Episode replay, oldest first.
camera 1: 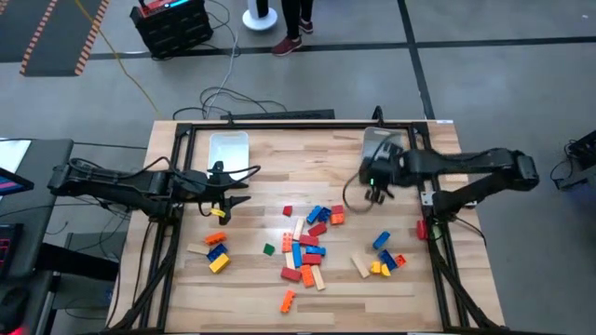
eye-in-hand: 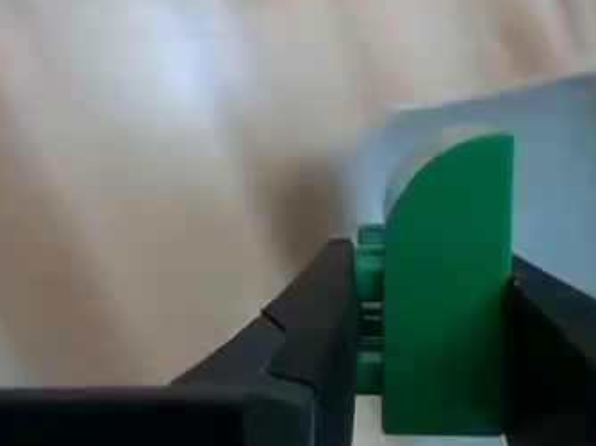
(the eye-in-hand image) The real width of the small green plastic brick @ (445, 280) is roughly 2.3 cm.
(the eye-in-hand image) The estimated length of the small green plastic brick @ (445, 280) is 4.2 cm.
